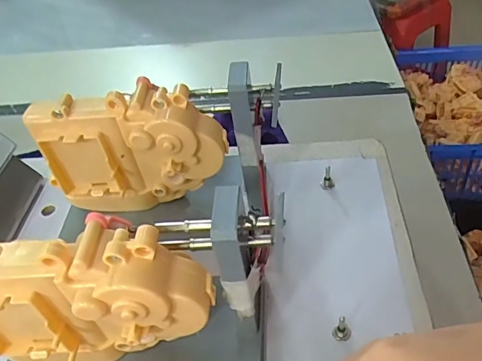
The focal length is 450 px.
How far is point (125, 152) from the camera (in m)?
0.235
